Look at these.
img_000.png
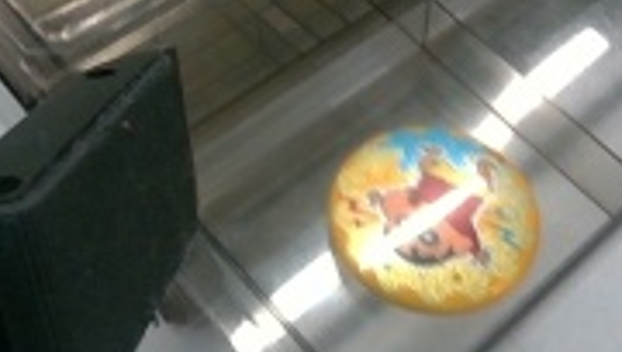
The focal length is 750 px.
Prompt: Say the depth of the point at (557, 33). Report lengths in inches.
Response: 10.6 in

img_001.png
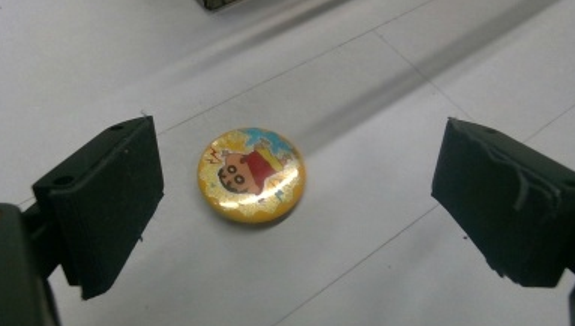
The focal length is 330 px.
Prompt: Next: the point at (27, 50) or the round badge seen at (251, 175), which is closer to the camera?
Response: the round badge seen at (251, 175)

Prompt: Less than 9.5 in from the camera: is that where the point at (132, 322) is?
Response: yes

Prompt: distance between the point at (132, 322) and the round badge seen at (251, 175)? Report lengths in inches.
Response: 2.6 in

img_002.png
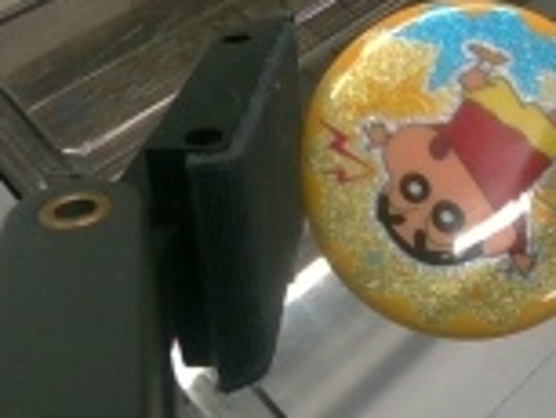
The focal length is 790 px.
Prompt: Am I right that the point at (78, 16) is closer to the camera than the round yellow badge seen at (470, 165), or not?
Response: no

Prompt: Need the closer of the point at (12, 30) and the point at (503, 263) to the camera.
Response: the point at (503, 263)

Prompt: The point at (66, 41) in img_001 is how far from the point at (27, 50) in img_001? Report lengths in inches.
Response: 0.8 in

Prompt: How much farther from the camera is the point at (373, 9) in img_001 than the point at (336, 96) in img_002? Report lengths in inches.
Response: 3.7 in

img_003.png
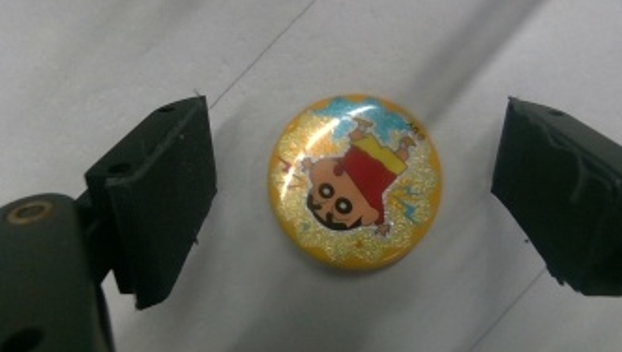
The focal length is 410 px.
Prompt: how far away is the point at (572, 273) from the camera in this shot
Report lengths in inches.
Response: 2.9 in

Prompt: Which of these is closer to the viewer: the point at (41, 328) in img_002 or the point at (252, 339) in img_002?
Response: the point at (41, 328) in img_002

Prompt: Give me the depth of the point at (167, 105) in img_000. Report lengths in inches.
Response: 3.9 in

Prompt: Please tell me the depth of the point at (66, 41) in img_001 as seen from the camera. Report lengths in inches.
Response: 6.7 in

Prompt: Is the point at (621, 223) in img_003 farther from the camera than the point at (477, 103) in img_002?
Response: no

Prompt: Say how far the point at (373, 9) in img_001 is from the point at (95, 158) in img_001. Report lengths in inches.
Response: 6.9 in

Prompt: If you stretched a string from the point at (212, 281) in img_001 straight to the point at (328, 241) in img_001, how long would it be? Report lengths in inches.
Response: 1.8 in

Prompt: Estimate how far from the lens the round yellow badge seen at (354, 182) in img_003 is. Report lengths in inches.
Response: 3.9 in

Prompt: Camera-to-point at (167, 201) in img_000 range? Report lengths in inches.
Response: 3.9 in

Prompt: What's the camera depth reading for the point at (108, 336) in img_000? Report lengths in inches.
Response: 3.4 in

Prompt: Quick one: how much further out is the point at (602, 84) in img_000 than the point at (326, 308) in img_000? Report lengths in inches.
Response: 1.4 in

